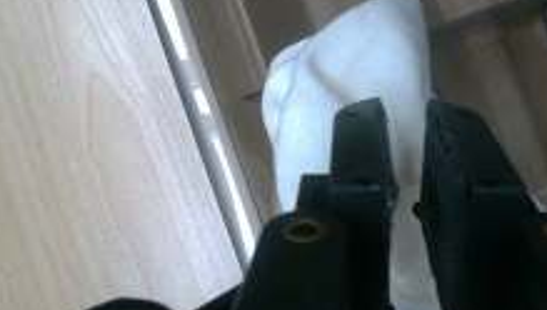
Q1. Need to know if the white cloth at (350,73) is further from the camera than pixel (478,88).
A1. Nope.

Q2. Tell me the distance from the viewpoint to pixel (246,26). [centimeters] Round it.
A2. 22

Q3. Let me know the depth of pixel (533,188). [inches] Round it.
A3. 8

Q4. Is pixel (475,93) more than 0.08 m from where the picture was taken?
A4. Yep.

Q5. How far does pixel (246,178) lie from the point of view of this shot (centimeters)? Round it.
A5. 14

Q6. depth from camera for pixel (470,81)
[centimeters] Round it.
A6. 21

